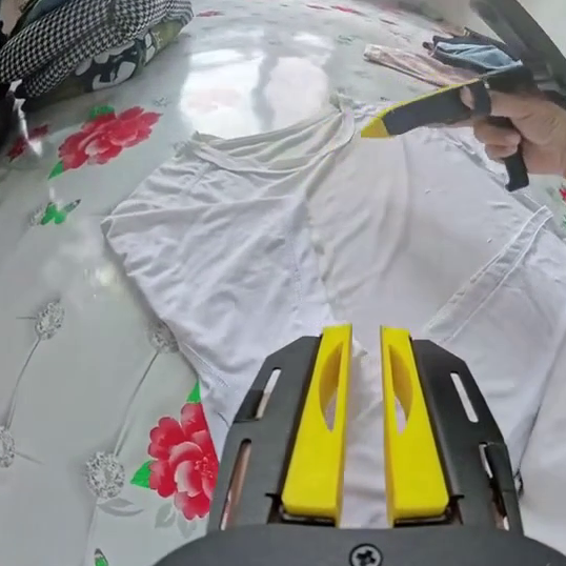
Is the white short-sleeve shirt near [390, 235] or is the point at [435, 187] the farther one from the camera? the point at [435, 187]
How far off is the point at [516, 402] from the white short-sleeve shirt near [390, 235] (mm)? approx. 200 millimetres
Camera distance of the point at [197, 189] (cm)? approx. 29.0 centimetres
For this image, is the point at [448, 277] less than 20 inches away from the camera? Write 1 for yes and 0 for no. 1
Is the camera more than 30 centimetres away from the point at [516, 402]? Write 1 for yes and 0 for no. 0
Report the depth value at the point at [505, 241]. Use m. approx. 0.293 metres
